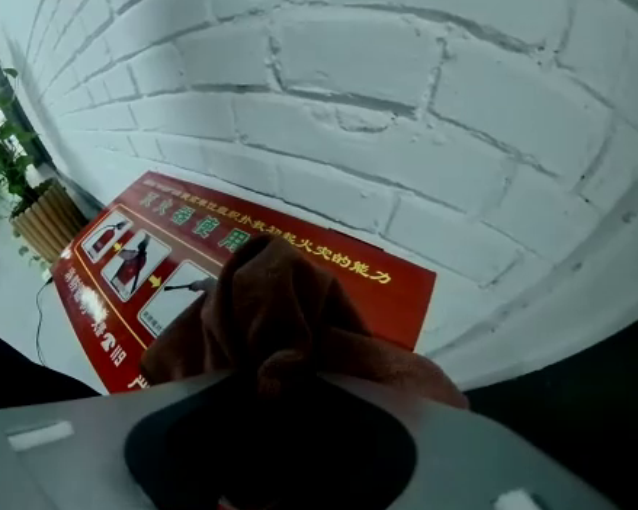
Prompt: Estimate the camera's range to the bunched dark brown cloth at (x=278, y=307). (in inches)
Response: 4.0 inches

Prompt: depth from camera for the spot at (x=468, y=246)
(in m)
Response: 0.184 metres

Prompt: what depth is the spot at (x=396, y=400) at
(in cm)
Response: 7.4 centimetres

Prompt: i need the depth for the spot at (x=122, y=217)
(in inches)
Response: 7.3 inches

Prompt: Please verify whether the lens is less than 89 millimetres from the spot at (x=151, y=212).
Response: no

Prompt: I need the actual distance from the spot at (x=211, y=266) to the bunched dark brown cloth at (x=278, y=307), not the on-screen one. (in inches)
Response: 3.0 inches

